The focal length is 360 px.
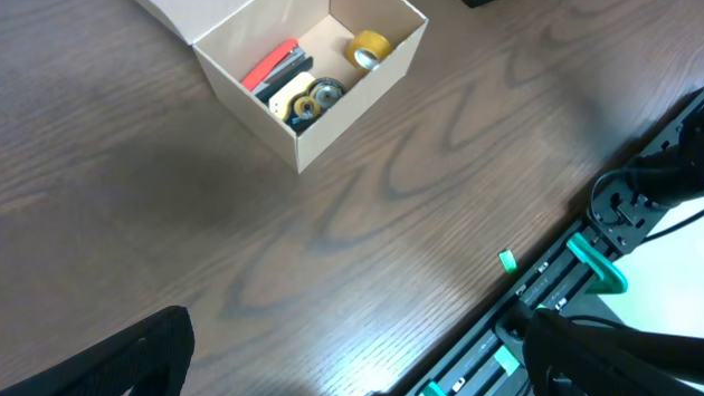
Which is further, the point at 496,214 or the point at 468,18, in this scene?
the point at 468,18

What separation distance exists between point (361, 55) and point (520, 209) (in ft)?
0.864

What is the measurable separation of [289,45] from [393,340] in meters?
0.362

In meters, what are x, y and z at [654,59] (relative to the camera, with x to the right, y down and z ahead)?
(0.439, -0.201, 0.518)

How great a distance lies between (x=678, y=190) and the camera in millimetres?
384

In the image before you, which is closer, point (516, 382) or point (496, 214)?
point (516, 382)

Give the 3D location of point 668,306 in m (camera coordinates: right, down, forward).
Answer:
(0.373, 0.128, 0.418)

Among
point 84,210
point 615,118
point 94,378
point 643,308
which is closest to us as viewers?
point 94,378

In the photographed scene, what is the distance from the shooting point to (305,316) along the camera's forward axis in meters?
0.375

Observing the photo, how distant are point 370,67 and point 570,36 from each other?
0.310m

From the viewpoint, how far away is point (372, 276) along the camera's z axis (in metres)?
0.393

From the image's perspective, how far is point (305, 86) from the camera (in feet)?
1.418

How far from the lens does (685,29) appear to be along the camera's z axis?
540 millimetres

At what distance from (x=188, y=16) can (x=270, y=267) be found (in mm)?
258

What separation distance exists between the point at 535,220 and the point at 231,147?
367mm

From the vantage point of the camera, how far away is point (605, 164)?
46.2 centimetres

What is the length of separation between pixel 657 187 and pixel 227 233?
48.4cm

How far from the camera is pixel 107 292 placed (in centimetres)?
36.1

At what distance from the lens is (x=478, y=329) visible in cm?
37.1

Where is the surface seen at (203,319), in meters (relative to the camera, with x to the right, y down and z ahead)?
(-0.149, 0.123, 0.364)

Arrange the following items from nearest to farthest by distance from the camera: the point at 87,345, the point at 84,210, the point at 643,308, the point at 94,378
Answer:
the point at 94,378, the point at 87,345, the point at 84,210, the point at 643,308

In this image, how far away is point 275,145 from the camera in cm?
39.7

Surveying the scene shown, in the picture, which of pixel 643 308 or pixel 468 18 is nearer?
pixel 643 308
